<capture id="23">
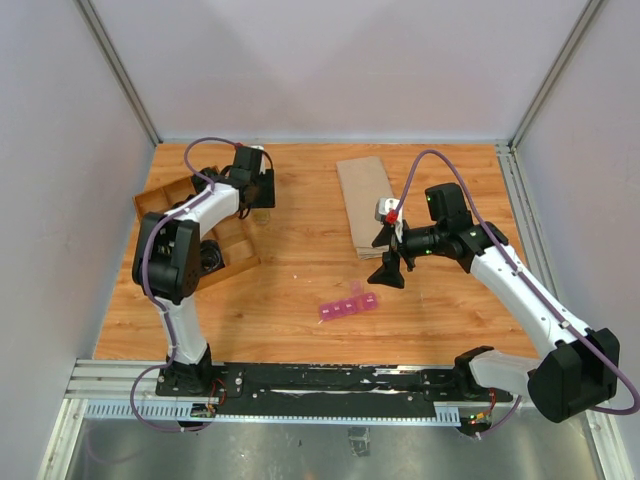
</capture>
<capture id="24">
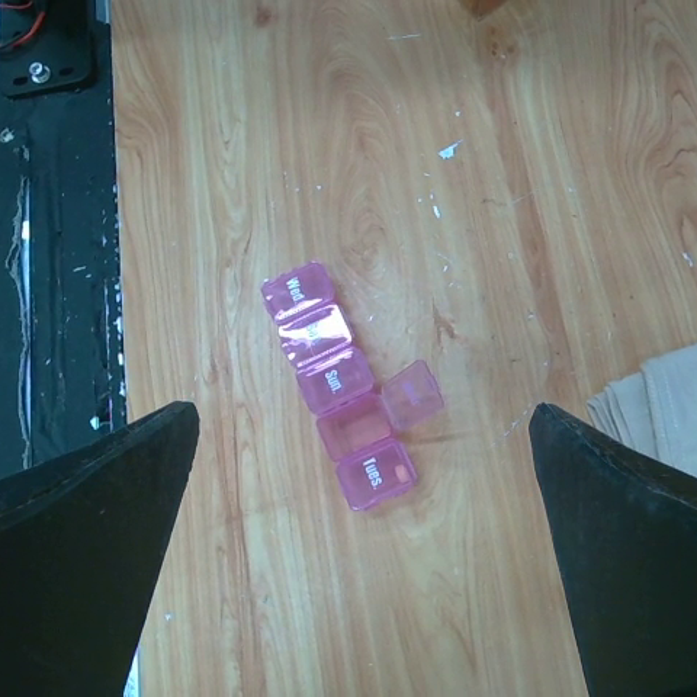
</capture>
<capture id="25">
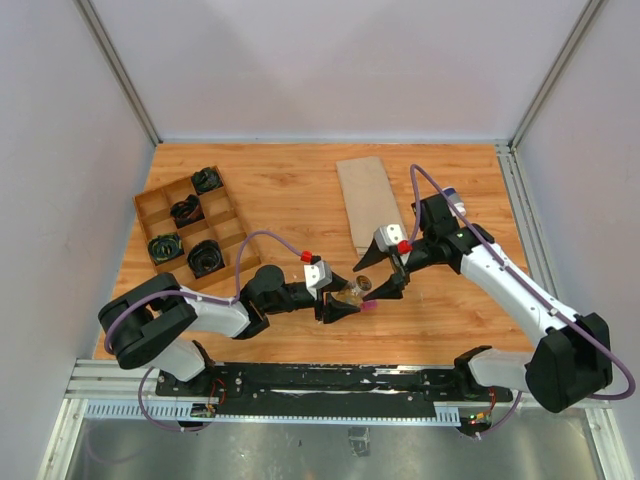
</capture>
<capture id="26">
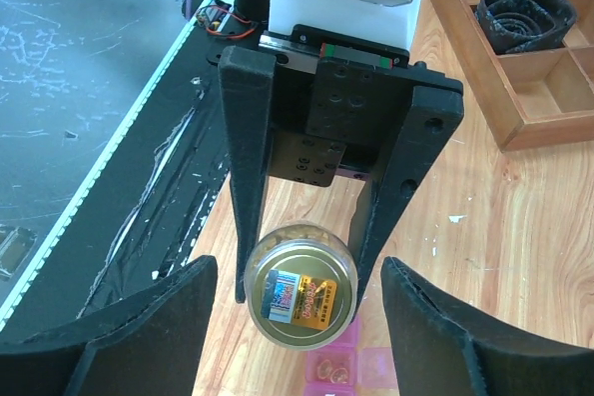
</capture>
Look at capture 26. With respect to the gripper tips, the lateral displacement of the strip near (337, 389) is 2.4 cm to the right.
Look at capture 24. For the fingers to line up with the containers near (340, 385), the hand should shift 1.9 cm to the left.
